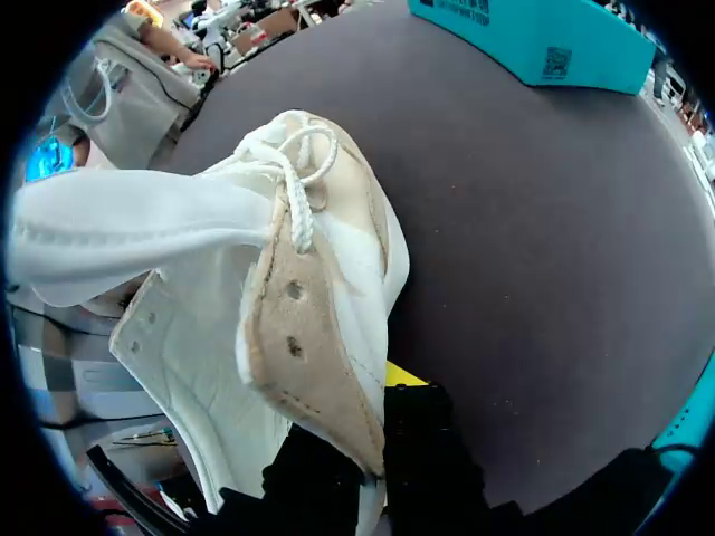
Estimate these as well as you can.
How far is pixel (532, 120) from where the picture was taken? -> 5.7 inches
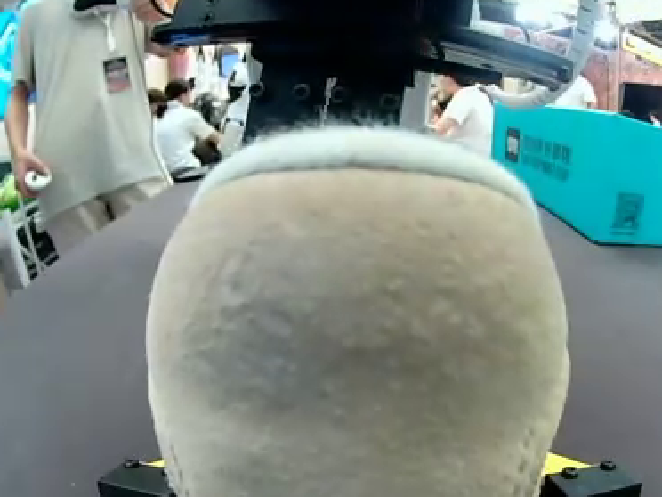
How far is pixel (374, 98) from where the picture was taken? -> 3.9 inches
